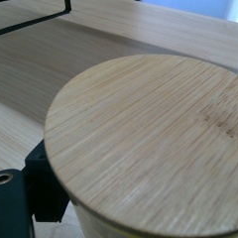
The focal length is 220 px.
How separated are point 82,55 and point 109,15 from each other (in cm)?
19.4

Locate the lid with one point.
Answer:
[171,144]

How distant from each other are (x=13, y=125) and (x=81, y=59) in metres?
0.136

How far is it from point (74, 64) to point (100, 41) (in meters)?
0.082

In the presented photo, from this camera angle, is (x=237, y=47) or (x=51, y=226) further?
(x=237, y=47)

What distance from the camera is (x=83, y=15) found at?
1.451 ft

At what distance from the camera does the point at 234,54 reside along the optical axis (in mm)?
317

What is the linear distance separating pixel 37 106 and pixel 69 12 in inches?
12.45

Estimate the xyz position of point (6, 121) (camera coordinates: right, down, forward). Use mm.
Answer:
(-102, 2, 203)

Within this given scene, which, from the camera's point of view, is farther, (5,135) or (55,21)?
(55,21)

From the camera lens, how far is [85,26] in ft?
1.291

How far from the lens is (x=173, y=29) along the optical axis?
0.392 m

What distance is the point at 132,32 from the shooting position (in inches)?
14.80

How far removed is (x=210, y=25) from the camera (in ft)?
1.369

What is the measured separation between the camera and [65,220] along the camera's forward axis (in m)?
0.131

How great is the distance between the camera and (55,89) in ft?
0.794

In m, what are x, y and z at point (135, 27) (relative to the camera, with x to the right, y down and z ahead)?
(0.031, -0.170, 0.396)

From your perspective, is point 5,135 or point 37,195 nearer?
point 37,195
